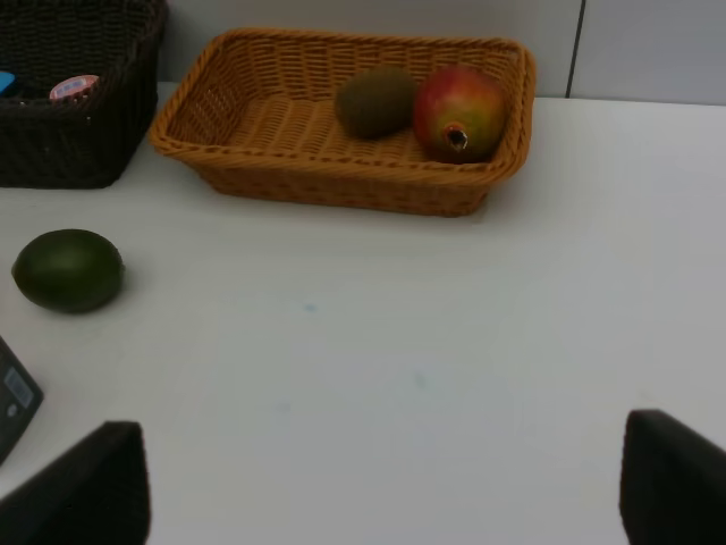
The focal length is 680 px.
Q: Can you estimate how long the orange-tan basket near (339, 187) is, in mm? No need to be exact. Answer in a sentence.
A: Based on the photo, the length of the orange-tan basket near (339, 187) is estimated at 298 mm.
